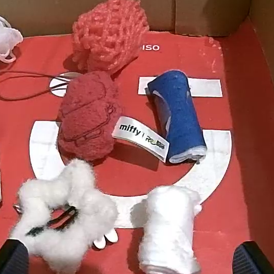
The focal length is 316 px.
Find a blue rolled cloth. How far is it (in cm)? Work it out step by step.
Position in the image: (177, 117)
Endpoints: (160, 122), (196, 112)
Apparent span = √((196 − 160)² + (122 − 112)²) = 37 px
Physical span ≈ 2.4 cm
Distance = focal length × physical span / apparent span = 316 × 2.4 / 37 = 20.5 cm
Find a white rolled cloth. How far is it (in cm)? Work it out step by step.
Position in the image: (168, 237)
Endpoints: (142, 236), (193, 236)
Apparent span = 193 − 142 = 51 px
Physical span ≈ 2.4 cm
Distance = focal length × physical span / apparent span = 316 × 2.4 / 51 = 14.9 cm
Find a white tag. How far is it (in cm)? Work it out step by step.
Position in the image: (142, 137)
Endpoints: (116, 124), (168, 149)
Apparent span = √((168 − 116)² + (149 − 124)²) = 58 px
Physical span ≈ 3.3 cm
Distance = focal length × physical span / apparent span = 316 × 3.3 / 58 = 18.0 cm
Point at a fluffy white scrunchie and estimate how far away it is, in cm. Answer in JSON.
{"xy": [65, 216], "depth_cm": 17.1}
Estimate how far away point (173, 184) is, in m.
0.188
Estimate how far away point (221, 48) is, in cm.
26.5
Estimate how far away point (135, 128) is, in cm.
17.9
